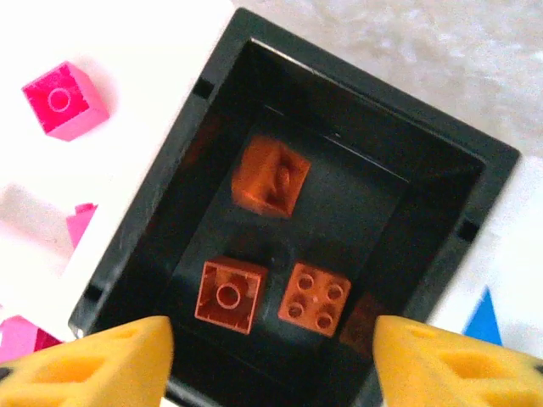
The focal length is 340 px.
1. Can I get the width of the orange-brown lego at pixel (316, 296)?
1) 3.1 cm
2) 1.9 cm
1
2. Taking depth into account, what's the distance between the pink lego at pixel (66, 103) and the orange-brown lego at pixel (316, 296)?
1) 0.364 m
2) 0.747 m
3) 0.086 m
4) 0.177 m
4
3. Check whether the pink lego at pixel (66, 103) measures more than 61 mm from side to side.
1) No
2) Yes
1
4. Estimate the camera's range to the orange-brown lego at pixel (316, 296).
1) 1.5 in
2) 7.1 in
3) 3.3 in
2
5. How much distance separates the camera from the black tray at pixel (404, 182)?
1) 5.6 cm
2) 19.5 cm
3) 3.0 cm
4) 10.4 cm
2
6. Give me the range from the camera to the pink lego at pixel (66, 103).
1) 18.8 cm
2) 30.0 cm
1
